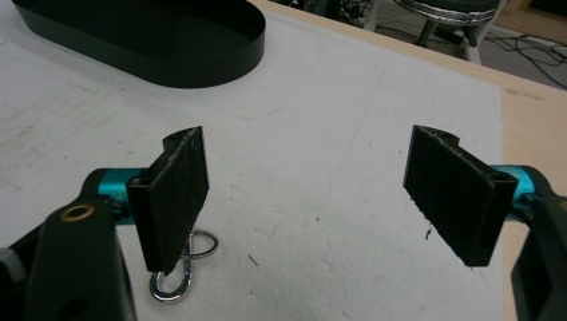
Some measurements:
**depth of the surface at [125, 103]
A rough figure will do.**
about 25 centimeters

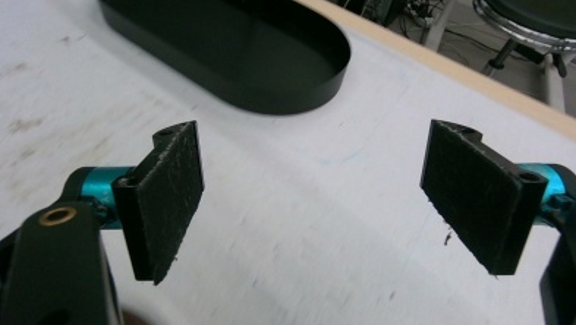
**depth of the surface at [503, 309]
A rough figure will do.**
about 21 centimeters

